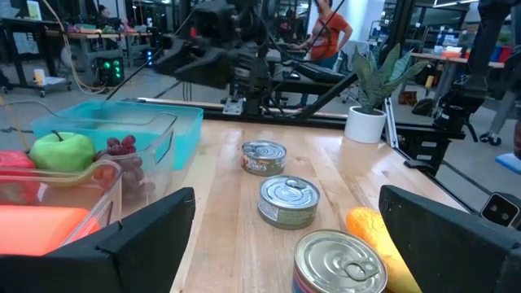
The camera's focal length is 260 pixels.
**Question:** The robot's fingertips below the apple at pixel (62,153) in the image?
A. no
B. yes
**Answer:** B.

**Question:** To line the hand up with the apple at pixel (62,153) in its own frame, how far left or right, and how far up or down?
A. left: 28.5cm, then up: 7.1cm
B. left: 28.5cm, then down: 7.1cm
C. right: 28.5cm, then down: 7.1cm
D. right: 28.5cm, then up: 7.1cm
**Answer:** B.

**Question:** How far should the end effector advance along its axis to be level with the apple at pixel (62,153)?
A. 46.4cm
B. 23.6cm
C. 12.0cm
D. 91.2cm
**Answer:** B.

